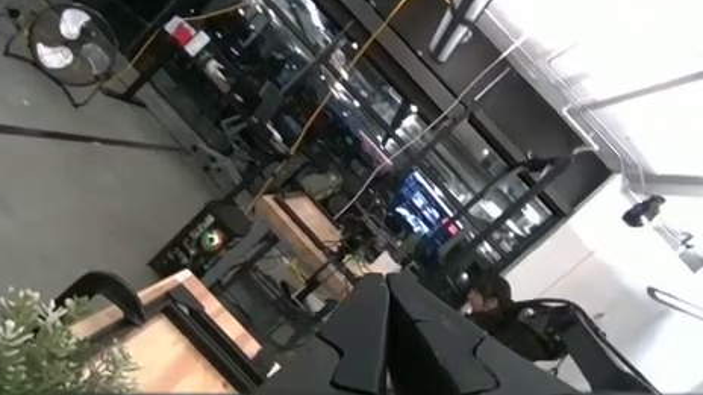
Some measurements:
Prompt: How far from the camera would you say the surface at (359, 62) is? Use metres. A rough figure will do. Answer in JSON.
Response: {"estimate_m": 4.3}

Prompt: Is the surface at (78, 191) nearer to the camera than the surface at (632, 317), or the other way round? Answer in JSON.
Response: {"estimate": "surface at (78, 191)"}

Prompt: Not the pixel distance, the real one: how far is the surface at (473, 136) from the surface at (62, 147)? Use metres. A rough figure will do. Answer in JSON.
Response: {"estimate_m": 3.1}

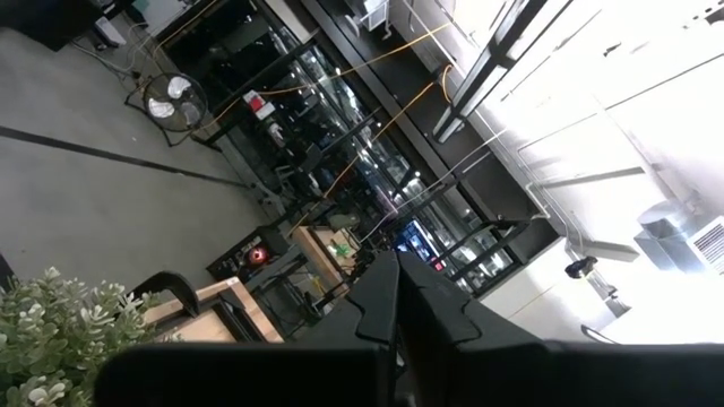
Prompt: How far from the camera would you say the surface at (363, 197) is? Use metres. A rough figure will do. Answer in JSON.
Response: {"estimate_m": 4.3}

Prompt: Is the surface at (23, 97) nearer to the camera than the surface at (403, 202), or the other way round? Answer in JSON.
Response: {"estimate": "surface at (23, 97)"}

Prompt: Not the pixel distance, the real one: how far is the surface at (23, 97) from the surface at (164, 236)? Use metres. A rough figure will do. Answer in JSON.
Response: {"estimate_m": 1.3}

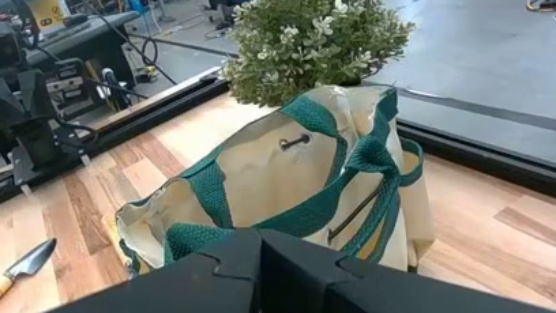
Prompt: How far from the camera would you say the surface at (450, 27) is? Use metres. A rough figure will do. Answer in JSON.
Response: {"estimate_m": 3.6}

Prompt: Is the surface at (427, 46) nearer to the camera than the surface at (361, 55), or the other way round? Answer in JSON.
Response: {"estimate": "surface at (361, 55)"}

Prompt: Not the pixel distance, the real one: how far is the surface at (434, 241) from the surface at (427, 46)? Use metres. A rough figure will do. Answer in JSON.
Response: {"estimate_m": 3.3}

